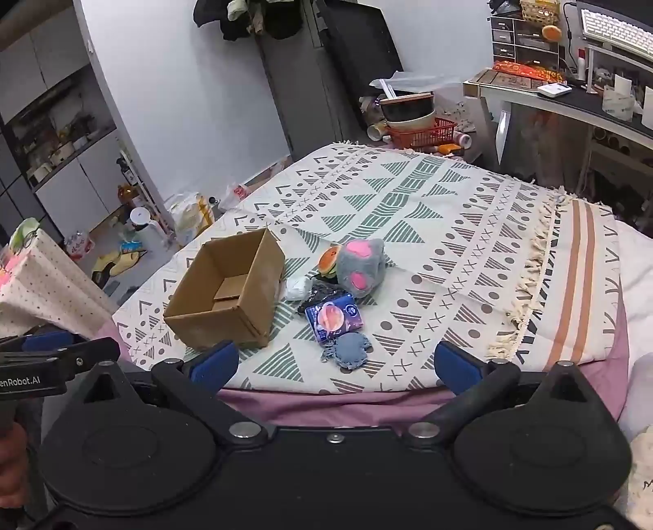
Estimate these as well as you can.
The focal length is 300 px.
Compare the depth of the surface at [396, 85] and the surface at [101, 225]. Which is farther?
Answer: the surface at [101, 225]
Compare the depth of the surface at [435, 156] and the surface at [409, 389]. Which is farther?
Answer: the surface at [435, 156]
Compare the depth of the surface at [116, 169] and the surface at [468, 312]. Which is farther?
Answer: the surface at [116, 169]
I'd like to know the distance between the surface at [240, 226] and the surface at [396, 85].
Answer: 66.3 centimeters
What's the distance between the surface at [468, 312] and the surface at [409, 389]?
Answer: 14.4 centimeters
